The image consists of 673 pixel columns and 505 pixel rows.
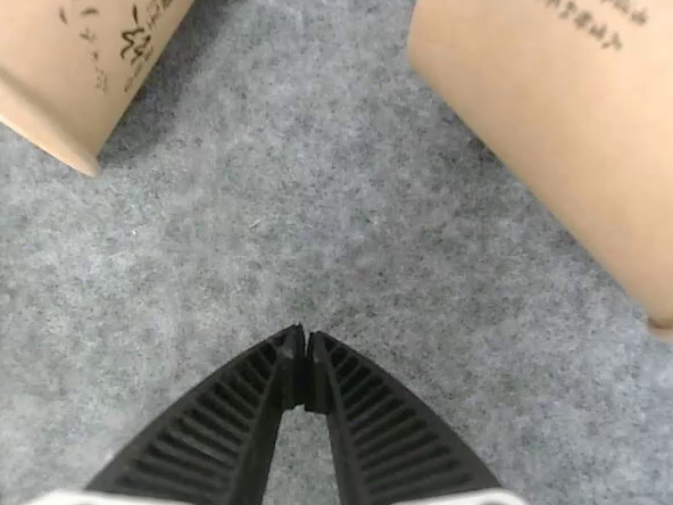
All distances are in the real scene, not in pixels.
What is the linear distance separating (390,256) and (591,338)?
0.058 meters

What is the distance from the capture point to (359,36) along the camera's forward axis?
6.09 inches

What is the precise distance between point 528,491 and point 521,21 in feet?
0.366

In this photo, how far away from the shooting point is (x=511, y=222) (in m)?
0.143

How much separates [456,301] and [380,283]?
21mm

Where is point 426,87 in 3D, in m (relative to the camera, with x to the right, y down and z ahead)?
(0.026, -0.048, 0.151)

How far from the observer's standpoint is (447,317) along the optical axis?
14.0 cm

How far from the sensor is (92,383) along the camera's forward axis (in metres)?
0.144

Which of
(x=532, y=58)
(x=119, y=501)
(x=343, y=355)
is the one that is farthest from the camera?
(x=343, y=355)

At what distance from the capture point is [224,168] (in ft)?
0.496

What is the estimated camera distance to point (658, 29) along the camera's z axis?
8.3cm

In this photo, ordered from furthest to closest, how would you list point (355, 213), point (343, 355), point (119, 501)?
point (355, 213) → point (343, 355) → point (119, 501)

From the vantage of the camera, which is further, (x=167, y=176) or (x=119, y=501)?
(x=167, y=176)

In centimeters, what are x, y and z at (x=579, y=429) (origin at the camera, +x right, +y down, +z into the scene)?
(6.3, 4.6, 13.3)

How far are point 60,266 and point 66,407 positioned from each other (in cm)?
4.0

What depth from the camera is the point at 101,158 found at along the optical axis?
15.6 cm

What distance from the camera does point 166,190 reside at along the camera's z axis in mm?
152

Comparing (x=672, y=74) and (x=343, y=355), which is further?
(x=343, y=355)

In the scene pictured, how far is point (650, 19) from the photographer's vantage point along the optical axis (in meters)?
0.083

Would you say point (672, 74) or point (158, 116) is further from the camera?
point (158, 116)

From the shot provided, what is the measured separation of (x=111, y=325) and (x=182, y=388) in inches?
1.08

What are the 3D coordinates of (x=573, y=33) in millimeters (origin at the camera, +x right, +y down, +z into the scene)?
(42, -39, 91)

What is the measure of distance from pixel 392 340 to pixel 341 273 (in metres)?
0.023
